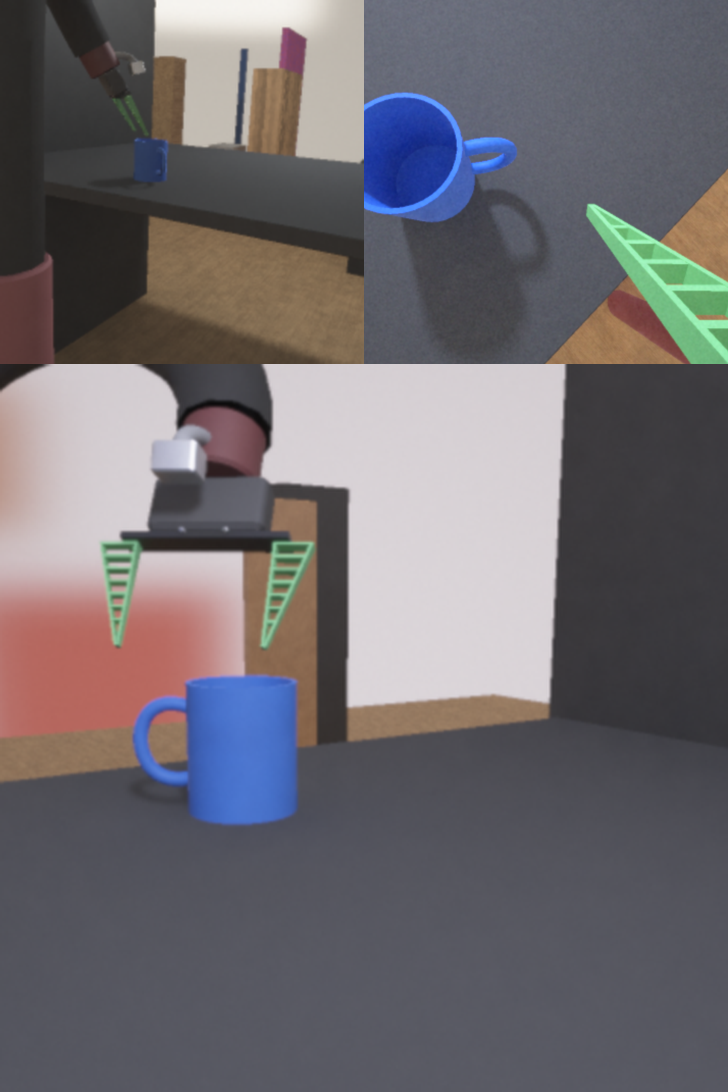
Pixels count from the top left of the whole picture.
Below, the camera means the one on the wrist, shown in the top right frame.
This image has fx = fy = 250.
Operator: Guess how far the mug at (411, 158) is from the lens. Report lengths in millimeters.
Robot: 208 mm
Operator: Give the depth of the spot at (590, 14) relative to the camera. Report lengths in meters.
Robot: 0.288 m
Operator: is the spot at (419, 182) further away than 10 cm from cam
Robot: yes
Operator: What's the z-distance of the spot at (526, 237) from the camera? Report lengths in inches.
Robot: 8.7 in
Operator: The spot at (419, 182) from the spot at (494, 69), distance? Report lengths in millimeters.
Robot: 142 mm
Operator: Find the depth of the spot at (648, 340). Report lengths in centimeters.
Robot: 95.5 cm
